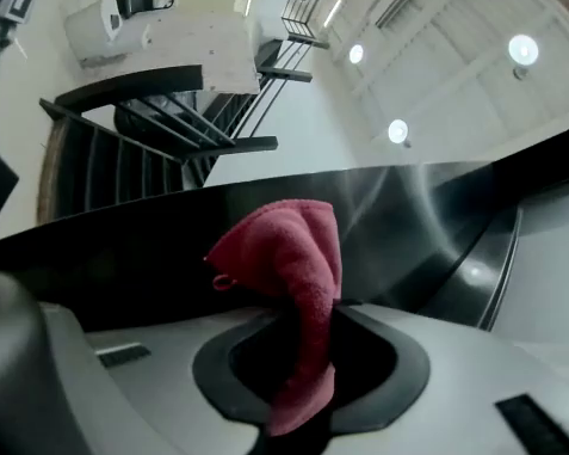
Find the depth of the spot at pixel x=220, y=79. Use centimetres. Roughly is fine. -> About 129 centimetres
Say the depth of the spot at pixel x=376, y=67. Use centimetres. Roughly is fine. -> About 321 centimetres
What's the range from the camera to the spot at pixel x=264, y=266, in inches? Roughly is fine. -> About 4 inches
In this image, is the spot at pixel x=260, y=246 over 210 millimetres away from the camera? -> Nope
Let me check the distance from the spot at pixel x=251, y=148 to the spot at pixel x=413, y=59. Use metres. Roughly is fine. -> About 4.33 metres
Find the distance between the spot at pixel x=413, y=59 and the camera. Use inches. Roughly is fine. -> About 94 inches
